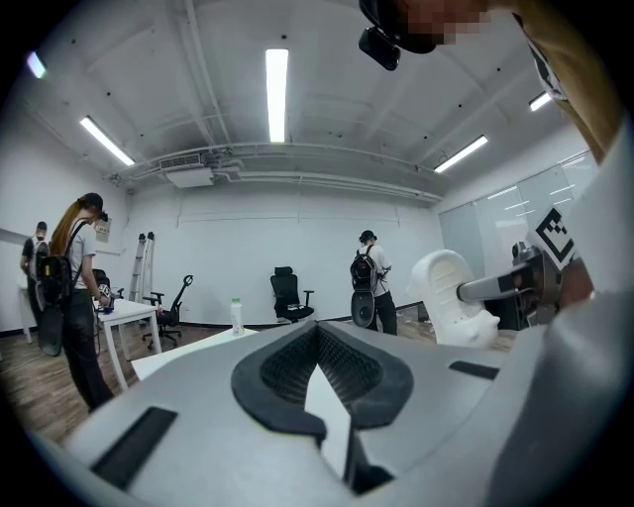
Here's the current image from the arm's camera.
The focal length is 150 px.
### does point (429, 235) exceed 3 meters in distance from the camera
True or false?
true

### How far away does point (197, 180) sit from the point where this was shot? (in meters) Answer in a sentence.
It's about 2.24 meters away.

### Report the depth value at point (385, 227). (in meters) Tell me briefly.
3.35 meters, roughly.

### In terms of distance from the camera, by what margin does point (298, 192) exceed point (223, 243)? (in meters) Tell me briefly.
0.46 meters behind.

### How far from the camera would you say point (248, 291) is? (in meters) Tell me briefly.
Estimated at 2.57 meters.

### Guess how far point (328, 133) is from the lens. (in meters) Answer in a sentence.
It's 2.58 meters away.

